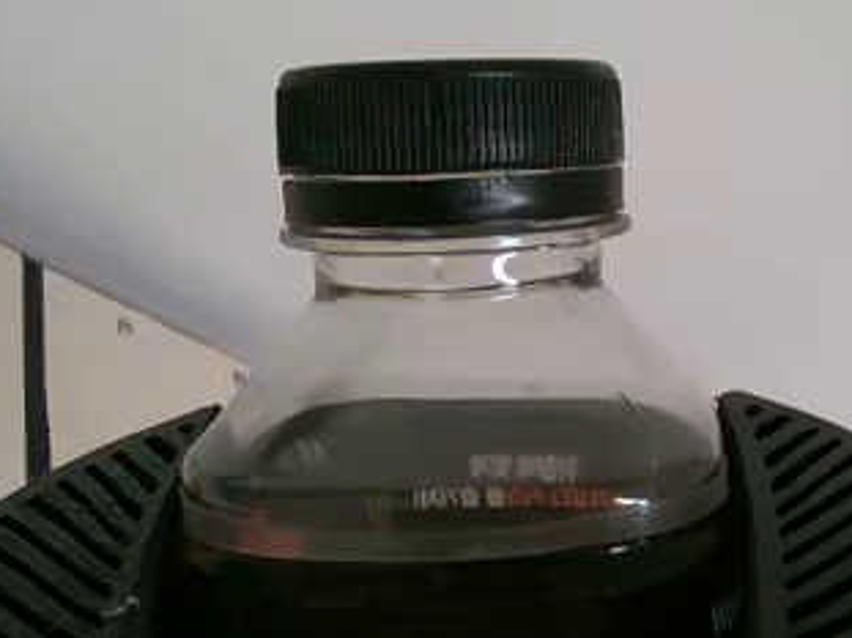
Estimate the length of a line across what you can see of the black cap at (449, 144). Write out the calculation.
True span ≈ 1.5 cm
Edges: (449, 61), (449, 225)
Span in the image = 225 − 61 = 164 px
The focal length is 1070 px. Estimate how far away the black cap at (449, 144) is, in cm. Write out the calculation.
Distance = focal length × true span ÷ span in the image = 1070 × 1.5 ÷ 164 = 9.8 cm
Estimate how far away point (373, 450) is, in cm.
9.8
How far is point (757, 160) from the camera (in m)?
0.713
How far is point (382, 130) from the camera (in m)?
0.101
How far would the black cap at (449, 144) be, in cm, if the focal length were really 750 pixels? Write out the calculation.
Distance = focal length × true span ÷ span in the image = 750 × 1.5 ÷ 164 = 6.9 cm
